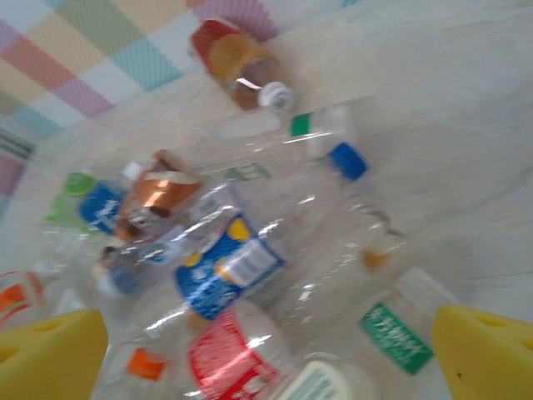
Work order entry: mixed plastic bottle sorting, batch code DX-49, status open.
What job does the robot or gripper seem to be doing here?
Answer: It seems to be picking up or sorting the plastic bottles piled in front of it.
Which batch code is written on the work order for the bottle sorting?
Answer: The batch code on the work order is DX-49.
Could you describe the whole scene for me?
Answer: A jumble of mostly clear plastic bottles with red, blue and green labels lies on a pale surface. A pastel checkered pattern shows along the top left, and two yellow gripper fingers poke in from the bottom corners. The picture is rather blurry.
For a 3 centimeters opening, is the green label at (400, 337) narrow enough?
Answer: Yes.
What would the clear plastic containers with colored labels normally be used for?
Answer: They are normally used to hold drinks or other liquids.
